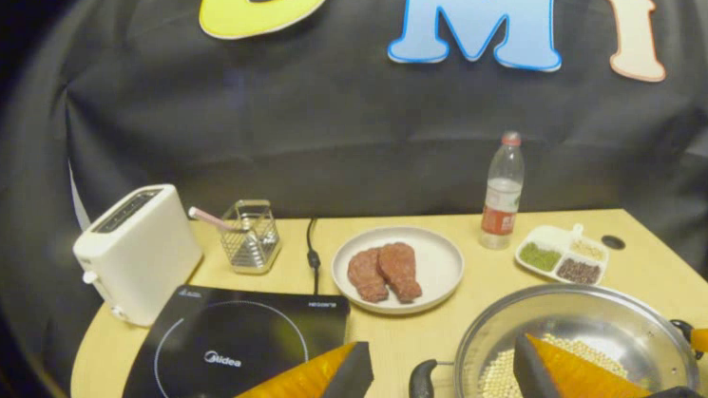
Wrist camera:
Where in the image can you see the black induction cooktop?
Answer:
(x=227, y=346)
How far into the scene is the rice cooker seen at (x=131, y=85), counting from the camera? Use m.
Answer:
Rice cooker not visible
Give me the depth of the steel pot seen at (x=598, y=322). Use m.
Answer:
0.257
